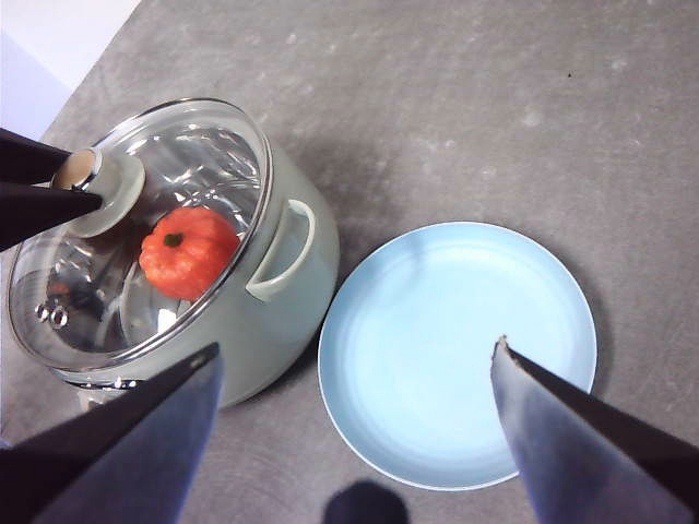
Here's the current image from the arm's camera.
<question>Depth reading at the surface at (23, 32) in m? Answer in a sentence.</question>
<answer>The surface at (23, 32) has a depth from the camera of 1.314m.</answer>
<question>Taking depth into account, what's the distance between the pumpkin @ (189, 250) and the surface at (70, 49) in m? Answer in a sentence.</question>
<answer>The distance separating the pumpkin @ (189, 250) and the surface at (70, 49) is roughly 1.249m.</answer>
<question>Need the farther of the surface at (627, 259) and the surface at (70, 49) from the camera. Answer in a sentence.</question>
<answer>Seen from the camera, of the surface at (627, 259) and the surface at (70, 49) the further one is the surface at (70, 49).</answer>
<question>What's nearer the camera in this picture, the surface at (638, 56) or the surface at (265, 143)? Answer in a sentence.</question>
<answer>Of the surface at (638, 56) and the surface at (265, 143), the one in front from the camera's view is the surface at (265, 143).</answer>
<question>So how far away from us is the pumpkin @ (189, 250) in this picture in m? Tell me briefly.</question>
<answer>The camera is separated from the pumpkin @ (189, 250) by 0.385m.</answer>
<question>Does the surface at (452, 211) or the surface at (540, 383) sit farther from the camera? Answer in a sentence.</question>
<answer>Seen from the camera, of the surface at (452, 211) and the surface at (540, 383) the further one is the surface at (452, 211).</answer>
